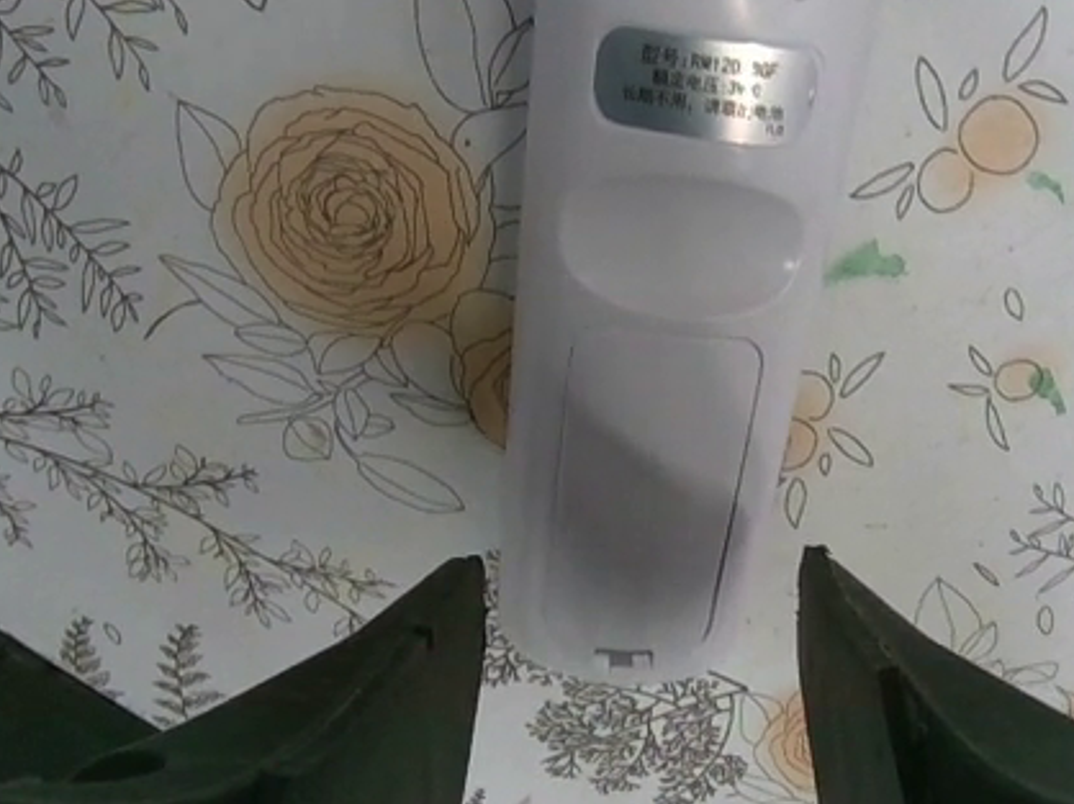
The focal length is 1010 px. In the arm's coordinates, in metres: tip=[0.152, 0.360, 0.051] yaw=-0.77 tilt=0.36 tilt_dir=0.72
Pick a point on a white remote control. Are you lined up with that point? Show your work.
White remote control: pixel (687, 209)
Going straight down, the gripper lands at: (640, 529)
Offset right in the picture ≈ 0.006 m
Offset up in the picture ≈ 0.052 m
Picture right, in the arm's axes = (cos(yaw), sin(yaw)) = (cos(-0.77), sin(-0.77)) = (0.718, -0.696)
Picture up, in the arm's axes = (-sin(yaw), cos(yaw)) = (0.696, 0.718)
Move = offset right × picture right + offset up × picture up = 0.006 × (0.718, -0.696) + 0.052 × (0.696, 0.718) = (0.040, 0.033) m
Goal = tip + move = (0.152, 0.360) + (0.040, 0.033) = (0.192, 0.393) m
Distance to move = √(0.040² + 0.033²) = 0.052 m
Lined up (within 0.02 m)? 0.052 ≥ 0.02, so no
